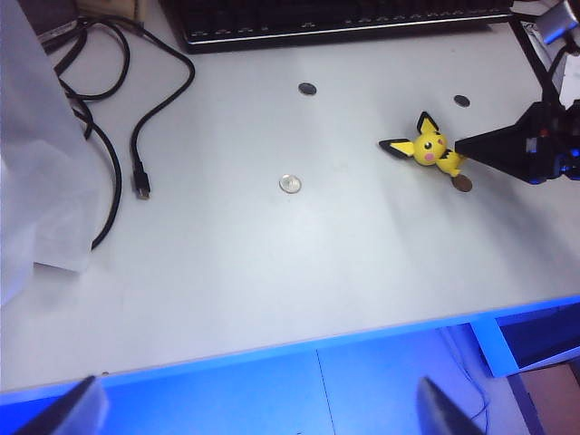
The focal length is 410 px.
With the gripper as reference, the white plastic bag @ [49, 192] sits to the left.
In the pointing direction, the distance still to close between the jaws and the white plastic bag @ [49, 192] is 18 cm.
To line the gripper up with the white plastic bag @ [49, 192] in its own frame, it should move 16 cm left and 4 cm down.
